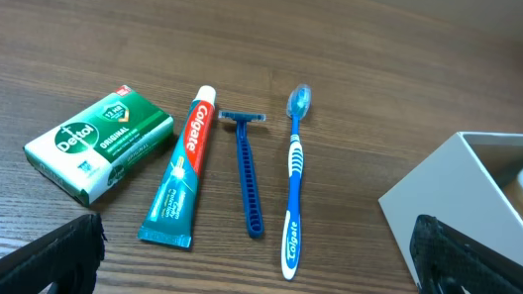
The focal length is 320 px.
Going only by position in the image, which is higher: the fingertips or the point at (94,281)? the fingertips
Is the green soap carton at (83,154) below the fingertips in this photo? no
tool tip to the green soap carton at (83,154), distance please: roughly 16.6 cm
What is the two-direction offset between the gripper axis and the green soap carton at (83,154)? left: 11.7 cm and down: 4.5 cm
